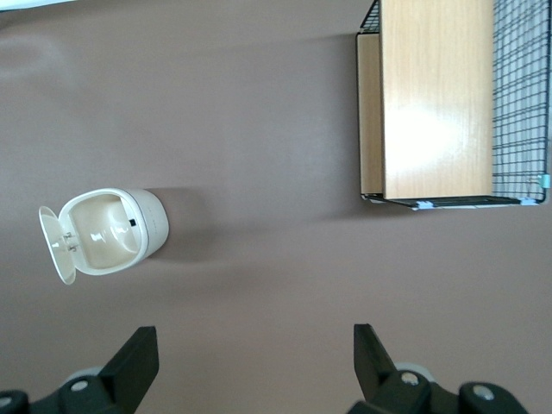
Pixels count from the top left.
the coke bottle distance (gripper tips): Can't see any coke bottle.
